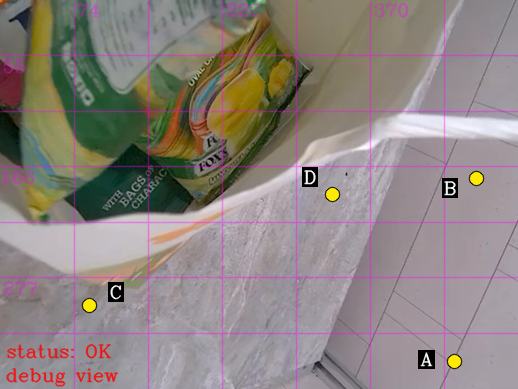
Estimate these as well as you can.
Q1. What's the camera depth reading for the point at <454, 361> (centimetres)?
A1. approximately 69.2 cm

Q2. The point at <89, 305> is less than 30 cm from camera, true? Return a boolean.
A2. false

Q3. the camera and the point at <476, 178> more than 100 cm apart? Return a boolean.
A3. false

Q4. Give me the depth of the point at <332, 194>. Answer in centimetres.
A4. approximately 60.5 cm

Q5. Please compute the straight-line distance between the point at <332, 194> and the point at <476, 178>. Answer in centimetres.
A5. approximately 24.7 cm

